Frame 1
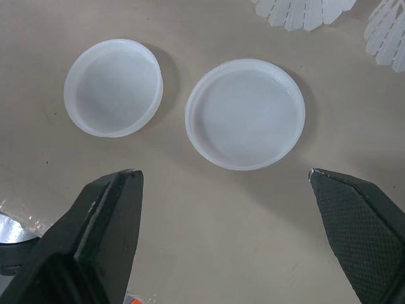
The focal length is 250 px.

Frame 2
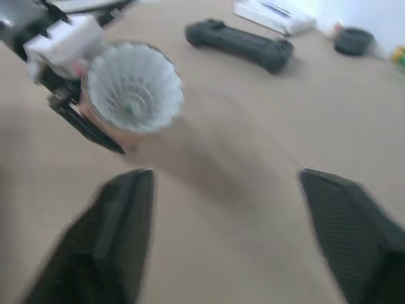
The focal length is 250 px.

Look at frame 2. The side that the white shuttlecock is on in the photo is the left.
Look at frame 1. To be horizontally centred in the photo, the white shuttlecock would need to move left.
